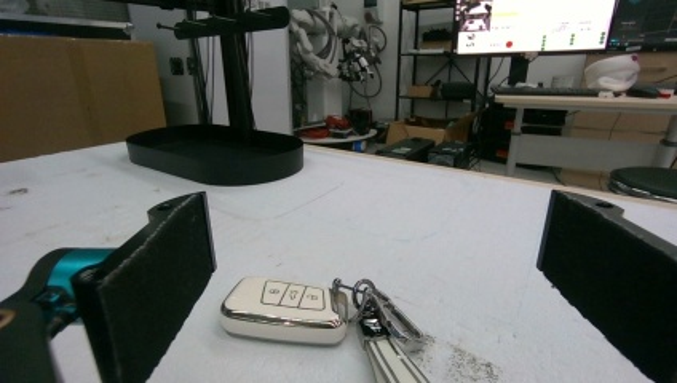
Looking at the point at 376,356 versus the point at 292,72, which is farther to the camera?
the point at 292,72

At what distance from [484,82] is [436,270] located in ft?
10.41

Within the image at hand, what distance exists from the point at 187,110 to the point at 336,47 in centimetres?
142.5

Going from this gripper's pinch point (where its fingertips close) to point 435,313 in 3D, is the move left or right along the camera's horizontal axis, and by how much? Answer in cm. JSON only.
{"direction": "right", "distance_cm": 4.6}

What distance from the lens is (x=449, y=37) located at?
2922 millimetres

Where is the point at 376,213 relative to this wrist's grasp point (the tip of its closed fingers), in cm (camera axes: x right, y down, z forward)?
(2.6, 1.4, 21.2)

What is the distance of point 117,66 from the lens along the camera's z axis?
188.3cm

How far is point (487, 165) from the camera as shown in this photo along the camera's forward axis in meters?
2.81

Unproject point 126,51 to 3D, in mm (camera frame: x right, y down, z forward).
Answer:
(-1165, -768, 1898)

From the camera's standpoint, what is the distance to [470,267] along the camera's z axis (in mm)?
238

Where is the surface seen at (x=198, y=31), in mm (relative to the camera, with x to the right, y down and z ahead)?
(-201, -230, 496)

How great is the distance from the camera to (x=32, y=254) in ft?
0.86

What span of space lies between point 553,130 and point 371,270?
2.49 metres

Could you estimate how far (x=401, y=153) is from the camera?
5.543 feet

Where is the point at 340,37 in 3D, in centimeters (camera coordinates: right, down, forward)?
(2.4, -141.6, 319.3)

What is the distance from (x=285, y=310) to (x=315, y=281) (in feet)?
0.17

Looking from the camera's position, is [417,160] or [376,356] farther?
[417,160]

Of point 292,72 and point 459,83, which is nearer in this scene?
point 459,83

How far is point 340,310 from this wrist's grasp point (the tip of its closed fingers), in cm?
8.9

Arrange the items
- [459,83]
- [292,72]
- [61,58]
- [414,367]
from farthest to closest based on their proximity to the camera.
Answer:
[292,72] → [459,83] → [61,58] → [414,367]

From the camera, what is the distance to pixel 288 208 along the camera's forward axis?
0.34m

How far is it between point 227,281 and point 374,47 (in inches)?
140.97

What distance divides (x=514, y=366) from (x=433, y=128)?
278.0 cm

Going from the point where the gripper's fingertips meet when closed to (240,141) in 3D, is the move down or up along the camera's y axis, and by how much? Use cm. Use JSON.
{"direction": "up", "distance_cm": 8.9}

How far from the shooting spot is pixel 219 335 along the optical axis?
0.596ft

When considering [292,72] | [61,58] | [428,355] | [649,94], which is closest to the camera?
[428,355]

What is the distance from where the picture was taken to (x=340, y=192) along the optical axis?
14.81 inches
